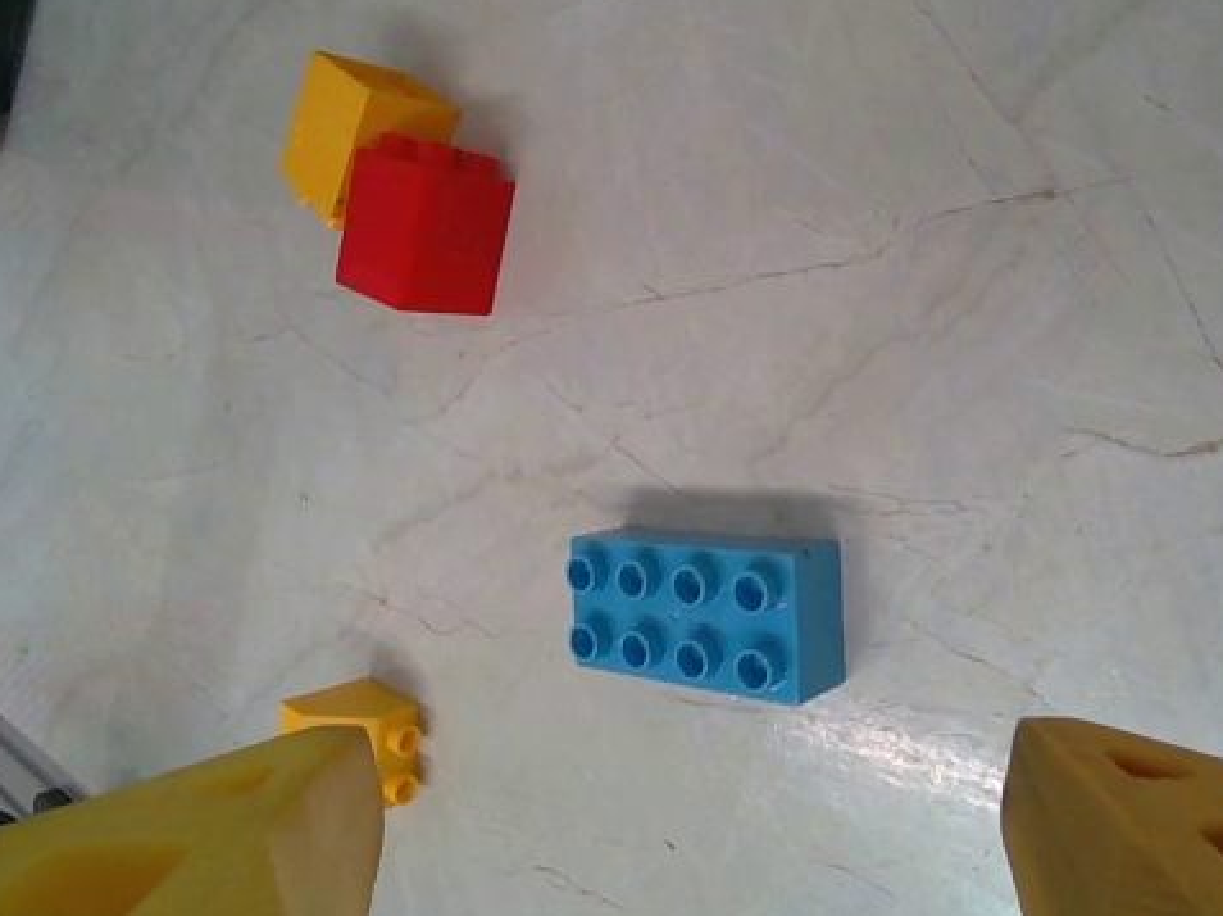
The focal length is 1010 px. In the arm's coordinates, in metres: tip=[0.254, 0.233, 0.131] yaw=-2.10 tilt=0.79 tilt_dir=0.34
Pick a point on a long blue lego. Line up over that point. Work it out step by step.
Long blue lego: pixel (708, 611)
Spot straight below the gripper: (1082, 592)
Gap right in the image ≈ -0.072 m
Gap up in the image ≈ -0.009 m
Image right, in the arm's axes = (cos(yaw), sin(yaw)) = (cos(-2.10), sin(-2.10)) = (-0.505, -0.863)
Image up, in the arm's axes = (-sin(yaw), cos(yaw)) = (0.863, -0.505)
Move = gap right · image right + gap up · image up = -0.072 · (-0.505, -0.863) + (-0.009) · (0.863, -0.505) = (0.029, 0.067) m
Target = tip + move = (0.254, 0.233) + (0.029, 0.067) = (0.283, 0.300) m
Distance to move = √(0.029² + 0.067²) = 0.073 m
Lined up before the move (within 0.02 m)? 0.073 ≥ 0.02, so no
